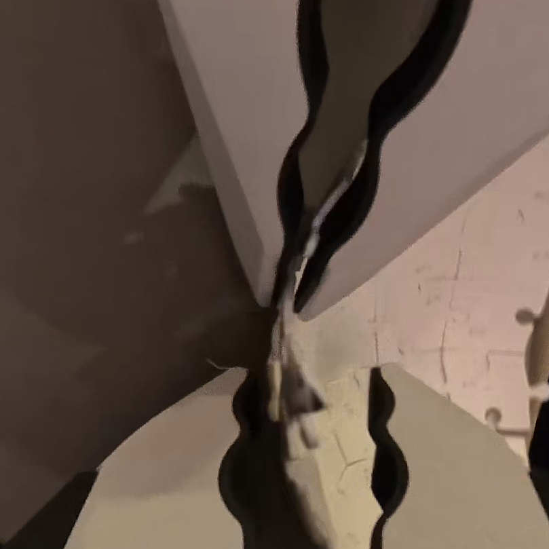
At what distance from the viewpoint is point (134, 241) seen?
140 millimetres

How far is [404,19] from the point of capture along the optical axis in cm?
20.6

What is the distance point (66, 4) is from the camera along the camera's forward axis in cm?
13.8

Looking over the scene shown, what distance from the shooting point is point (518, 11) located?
0.080 metres

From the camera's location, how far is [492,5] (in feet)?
0.263

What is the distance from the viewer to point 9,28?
5.13 inches
